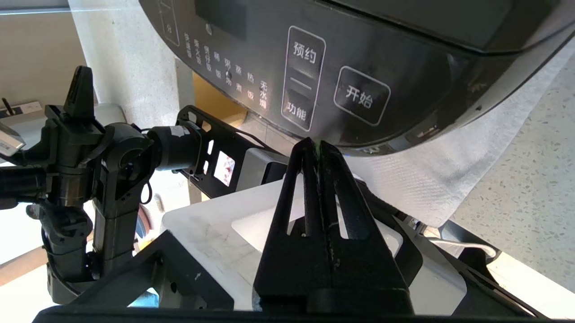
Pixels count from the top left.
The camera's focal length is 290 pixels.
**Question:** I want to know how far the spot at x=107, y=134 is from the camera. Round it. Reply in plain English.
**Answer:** Looking through the camera, the spot at x=107, y=134 is about 16 inches away.

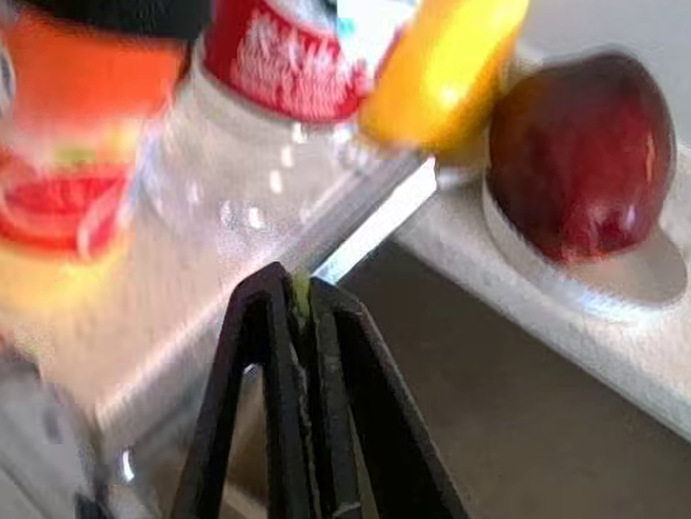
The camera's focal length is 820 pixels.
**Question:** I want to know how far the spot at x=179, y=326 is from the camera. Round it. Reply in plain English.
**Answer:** Looking through the camera, the spot at x=179, y=326 is about 11 inches away.

